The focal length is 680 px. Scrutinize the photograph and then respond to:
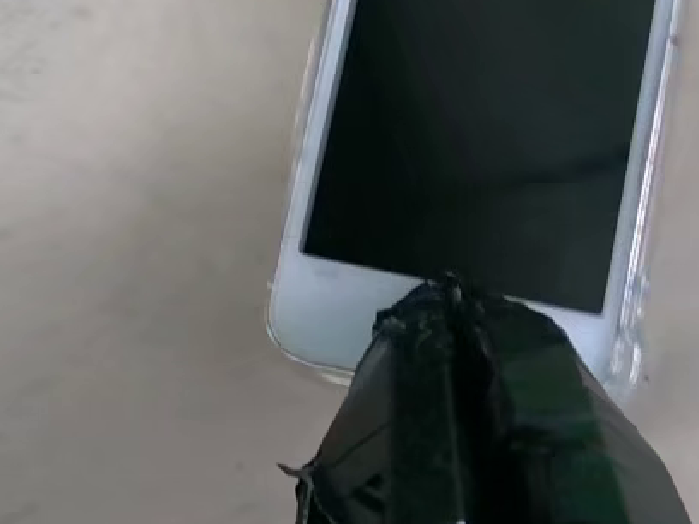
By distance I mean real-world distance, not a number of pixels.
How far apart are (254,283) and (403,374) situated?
4.2 centimetres

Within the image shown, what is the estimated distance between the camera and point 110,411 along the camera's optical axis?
107 millimetres

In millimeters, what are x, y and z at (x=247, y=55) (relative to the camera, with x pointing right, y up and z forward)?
(-16, 33, 109)

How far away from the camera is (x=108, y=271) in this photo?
10.9 centimetres

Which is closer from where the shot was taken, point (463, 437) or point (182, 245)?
point (463, 437)

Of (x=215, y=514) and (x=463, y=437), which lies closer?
(x=463, y=437)

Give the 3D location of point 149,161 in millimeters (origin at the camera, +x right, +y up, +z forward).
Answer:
(-32, 16, 110)

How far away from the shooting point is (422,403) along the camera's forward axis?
2.63 inches

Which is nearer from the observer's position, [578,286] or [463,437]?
[463,437]

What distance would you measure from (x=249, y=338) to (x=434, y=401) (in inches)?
1.81

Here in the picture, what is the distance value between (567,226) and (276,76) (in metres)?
0.05

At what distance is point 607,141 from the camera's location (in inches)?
4.18

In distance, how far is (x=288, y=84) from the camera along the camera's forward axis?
0.357ft

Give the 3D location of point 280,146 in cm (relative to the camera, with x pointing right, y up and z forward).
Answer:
(-1.1, 1.8, 10.8)

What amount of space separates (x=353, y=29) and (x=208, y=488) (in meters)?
0.07

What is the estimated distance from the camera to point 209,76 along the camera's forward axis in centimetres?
11.0

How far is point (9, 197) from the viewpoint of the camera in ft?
0.37

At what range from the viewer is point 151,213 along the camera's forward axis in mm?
109

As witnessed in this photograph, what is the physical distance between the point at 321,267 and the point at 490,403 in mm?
44

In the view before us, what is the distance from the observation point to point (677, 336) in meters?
0.10

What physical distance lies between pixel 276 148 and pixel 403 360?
0.158 feet
